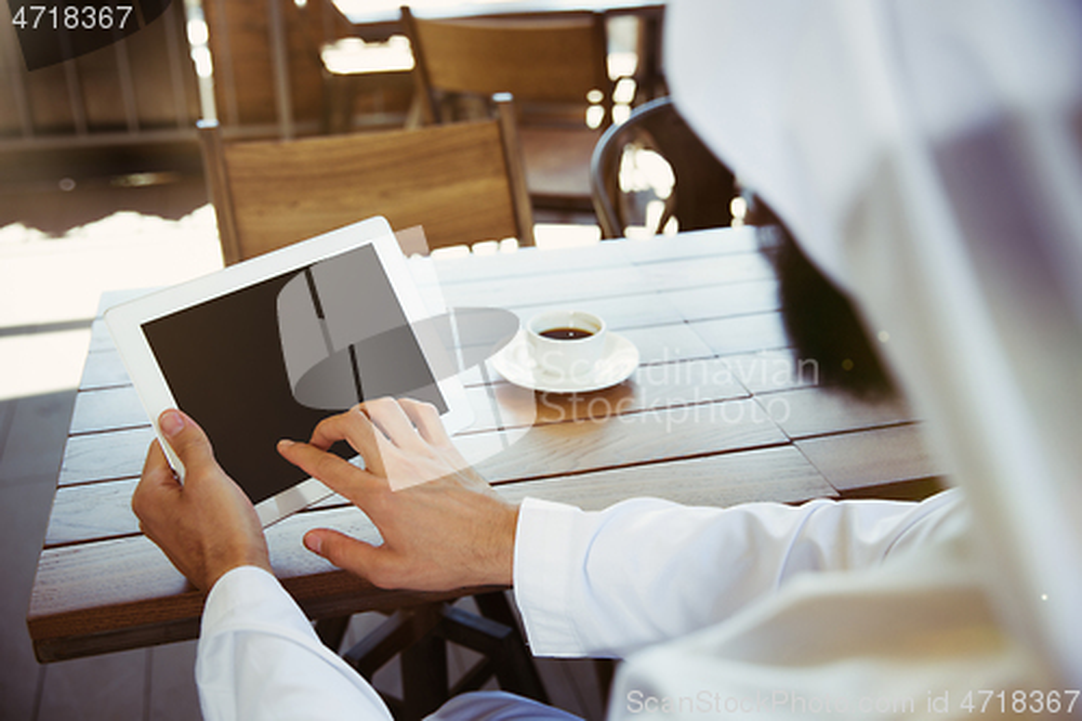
How broad is the tablet near x=284, y=354? [centimetres]
I'd put it at 24.4 cm.
teleop here, will the white coffee cup near x=565, y=349 fit between the pads at 4 cm open? (Y/N)
N
I'd like the real length of the white saucer near x=559, y=384, please. [centimetres]
I'd say 13.3 cm.
Of the two, the white saucer near x=559, y=384 and the shirt cuff near x=550, y=574, which is closest to the camera?
The shirt cuff is in front.
Estimate the distance from the camera to the tablet near x=284, y=354. [centimetres]
The tablet near x=284, y=354 sits about 85.7 cm away.
